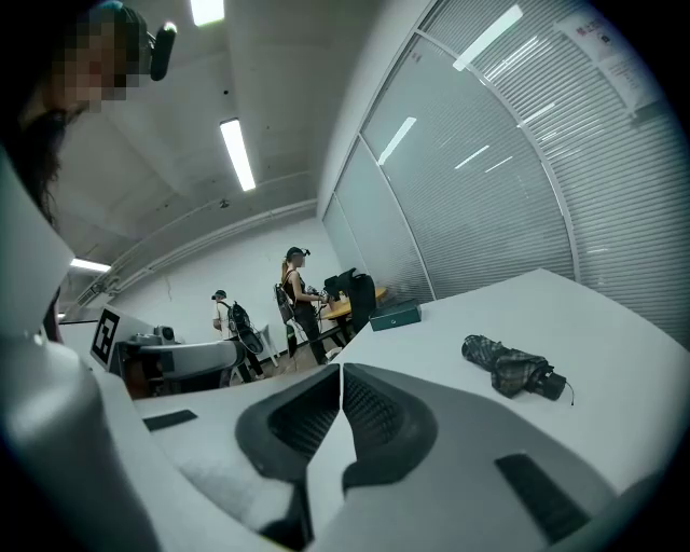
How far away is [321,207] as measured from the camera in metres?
2.703

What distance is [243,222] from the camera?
2.288m

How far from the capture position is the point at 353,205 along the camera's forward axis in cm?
190.7

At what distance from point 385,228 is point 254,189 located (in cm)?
234.4

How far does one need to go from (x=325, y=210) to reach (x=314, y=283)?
1274 mm

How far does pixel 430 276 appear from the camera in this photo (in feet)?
4.247

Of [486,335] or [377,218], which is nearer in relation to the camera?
[486,335]

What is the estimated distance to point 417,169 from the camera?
0.994m

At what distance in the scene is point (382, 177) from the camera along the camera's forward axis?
1331 mm

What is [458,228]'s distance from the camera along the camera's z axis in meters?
0.916

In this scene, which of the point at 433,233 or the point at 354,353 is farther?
the point at 433,233

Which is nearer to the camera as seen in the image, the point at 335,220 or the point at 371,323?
the point at 371,323

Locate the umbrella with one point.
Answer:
(513, 366)

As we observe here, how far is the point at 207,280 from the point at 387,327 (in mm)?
3175

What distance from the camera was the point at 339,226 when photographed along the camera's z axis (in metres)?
2.460

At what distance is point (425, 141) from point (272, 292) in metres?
2.836

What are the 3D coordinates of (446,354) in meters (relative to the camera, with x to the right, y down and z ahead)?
(0.286, 0.216, 0.394)

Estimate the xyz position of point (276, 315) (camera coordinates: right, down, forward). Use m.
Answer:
(-1.198, 0.651, 2.660)
